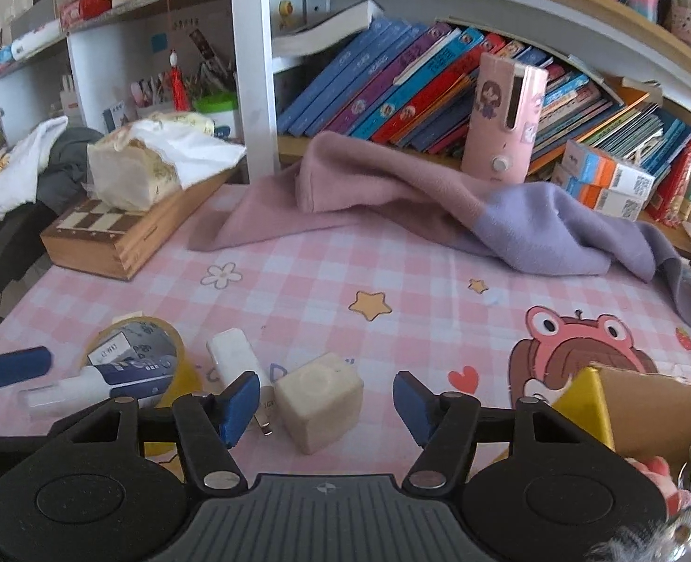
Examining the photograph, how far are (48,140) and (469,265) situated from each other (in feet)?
2.098

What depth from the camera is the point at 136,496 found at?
43mm

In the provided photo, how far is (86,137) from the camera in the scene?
43.3 cm

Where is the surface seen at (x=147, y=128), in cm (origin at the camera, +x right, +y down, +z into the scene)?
(-18.3, -14.6, 27.0)

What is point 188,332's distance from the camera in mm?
269

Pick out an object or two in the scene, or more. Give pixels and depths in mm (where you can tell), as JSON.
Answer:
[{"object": "white charger plug", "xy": [240, 358], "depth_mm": 203}, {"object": "bookshelf", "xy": [430, 91], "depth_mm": 413}, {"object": "cream block", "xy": [319, 405], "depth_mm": 173}, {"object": "yellow cardboard container", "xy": [641, 414]}, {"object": "table", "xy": [317, 283], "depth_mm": 319}]

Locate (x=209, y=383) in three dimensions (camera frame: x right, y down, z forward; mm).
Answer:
(-98, 75, 234)

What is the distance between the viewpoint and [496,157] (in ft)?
1.213

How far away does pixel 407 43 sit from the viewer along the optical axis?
1.254ft

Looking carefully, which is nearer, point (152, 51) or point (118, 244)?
point (118, 244)

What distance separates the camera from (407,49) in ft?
1.267

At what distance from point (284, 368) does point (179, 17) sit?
2.606 ft

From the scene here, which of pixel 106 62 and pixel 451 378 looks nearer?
pixel 451 378

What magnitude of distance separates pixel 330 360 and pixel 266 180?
24.4 cm

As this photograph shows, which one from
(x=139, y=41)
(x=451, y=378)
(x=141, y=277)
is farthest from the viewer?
(x=139, y=41)

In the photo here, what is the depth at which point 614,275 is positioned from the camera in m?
0.354

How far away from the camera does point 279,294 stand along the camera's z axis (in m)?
0.307

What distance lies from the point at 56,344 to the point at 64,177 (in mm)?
334
